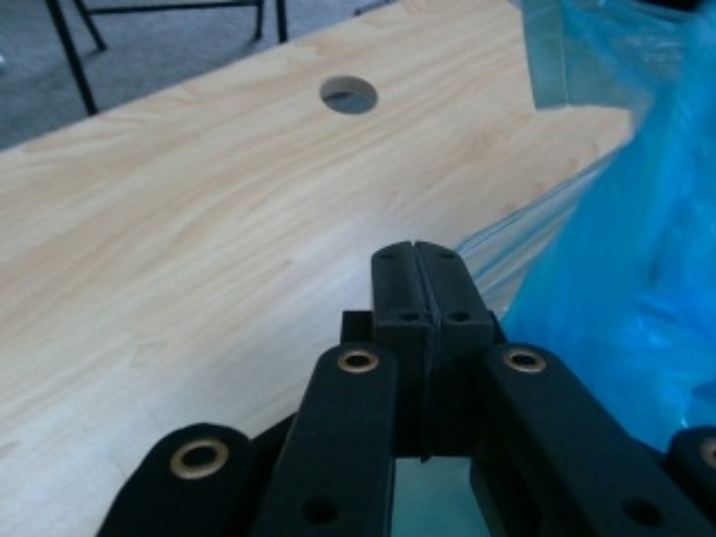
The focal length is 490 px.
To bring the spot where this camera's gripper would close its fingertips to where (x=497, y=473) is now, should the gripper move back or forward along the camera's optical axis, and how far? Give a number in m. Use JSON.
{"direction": "back", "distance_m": 0.044}

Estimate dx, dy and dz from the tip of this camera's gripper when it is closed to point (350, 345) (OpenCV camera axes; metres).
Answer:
(-0.013, 0.005, -0.036)

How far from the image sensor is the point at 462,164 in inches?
15.22

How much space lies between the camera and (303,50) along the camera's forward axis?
441 mm

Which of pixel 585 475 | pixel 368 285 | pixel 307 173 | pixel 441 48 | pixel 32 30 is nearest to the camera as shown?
pixel 585 475

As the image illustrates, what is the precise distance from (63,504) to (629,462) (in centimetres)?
26.8

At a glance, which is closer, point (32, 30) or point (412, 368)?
point (412, 368)

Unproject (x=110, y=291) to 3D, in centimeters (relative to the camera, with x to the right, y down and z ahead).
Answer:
(-15.0, 1.4, 29.6)

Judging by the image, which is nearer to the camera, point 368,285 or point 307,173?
point 368,285

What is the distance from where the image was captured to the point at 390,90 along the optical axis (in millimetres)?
425

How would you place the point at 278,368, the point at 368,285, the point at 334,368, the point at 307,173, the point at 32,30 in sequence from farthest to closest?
1. the point at 32,30
2. the point at 307,173
3. the point at 368,285
4. the point at 278,368
5. the point at 334,368

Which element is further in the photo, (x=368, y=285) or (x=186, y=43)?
(x=186, y=43)

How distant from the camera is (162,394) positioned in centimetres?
26.7

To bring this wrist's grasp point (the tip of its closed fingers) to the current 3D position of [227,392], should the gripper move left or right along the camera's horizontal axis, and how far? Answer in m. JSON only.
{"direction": "left", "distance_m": 0.085}

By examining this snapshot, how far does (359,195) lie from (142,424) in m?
0.204

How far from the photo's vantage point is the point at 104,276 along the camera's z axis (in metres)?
0.301

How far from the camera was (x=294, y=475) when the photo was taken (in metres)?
0.052

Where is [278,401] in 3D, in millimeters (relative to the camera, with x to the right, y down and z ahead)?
(-44, 74, 273)

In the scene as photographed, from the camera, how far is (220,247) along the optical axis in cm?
32.1

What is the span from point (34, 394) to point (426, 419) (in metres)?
0.259

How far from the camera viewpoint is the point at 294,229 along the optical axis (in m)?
0.335

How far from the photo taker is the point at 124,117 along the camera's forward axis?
37.2 centimetres

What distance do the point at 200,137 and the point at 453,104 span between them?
215 mm

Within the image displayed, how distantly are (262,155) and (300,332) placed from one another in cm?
14.7

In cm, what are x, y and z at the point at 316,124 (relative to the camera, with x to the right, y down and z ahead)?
(-3.3, -11.6, 39.2)

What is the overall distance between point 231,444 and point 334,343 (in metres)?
0.236

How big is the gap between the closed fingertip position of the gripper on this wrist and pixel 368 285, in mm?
205
